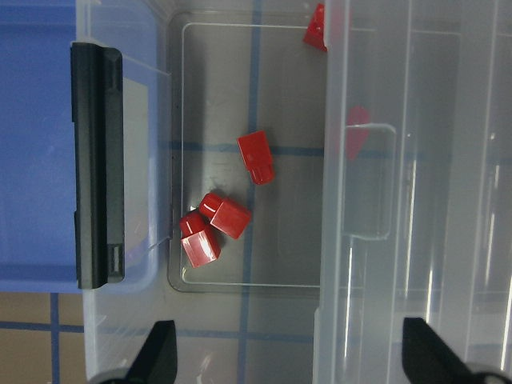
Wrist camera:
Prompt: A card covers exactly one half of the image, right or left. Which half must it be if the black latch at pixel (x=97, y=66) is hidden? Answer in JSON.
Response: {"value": "left"}

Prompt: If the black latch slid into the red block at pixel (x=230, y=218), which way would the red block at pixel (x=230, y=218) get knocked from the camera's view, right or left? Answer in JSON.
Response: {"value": "right"}

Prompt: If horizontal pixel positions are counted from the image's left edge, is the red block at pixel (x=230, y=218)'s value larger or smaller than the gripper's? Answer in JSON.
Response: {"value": "smaller"}

